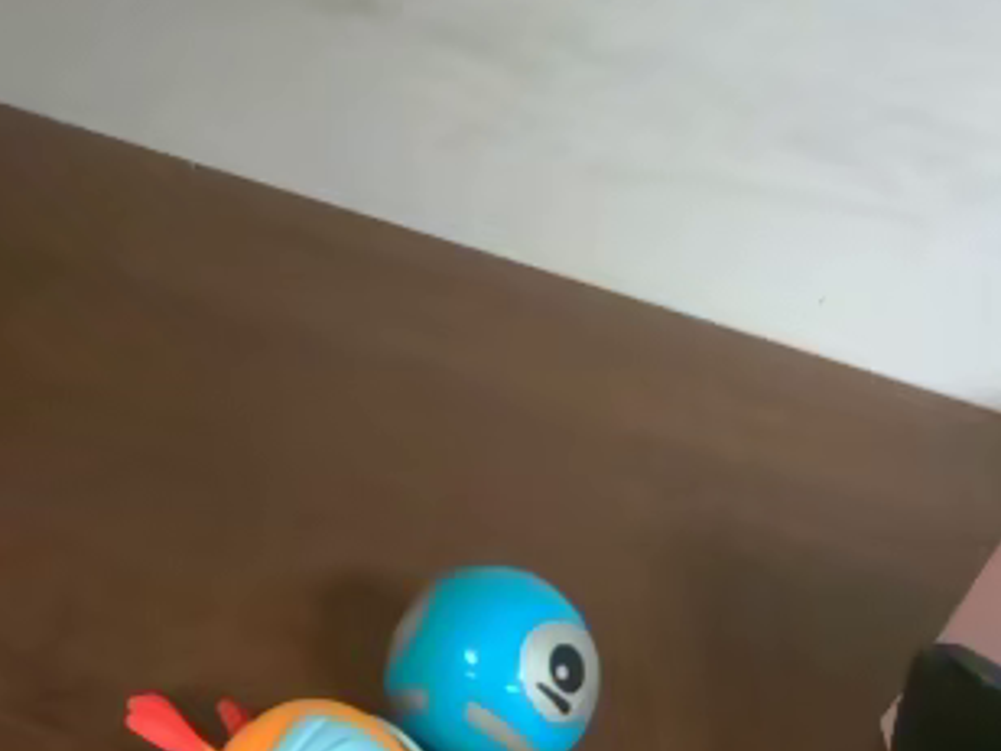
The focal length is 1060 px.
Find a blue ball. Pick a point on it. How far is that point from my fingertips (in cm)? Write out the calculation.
Where the fingertips would meet: pixel (397, 708), depth ≈ 9.5 cm
Blue ball: pixel (492, 655), depth ≈ 27.2 cm
Forward = object depth − fingertip depth = 27.2 − 9.5 = 17.7 cm
Right of the fingertips ≈ 2.3 cm
Down from the fingertips ≈ 4.9 cm
Distance = √(forward² + right² + down²) = √(17.7² + 2.3² + 4.9²) = 18.5 cm
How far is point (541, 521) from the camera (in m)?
0.414
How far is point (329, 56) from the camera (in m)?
0.606
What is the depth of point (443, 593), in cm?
28.8
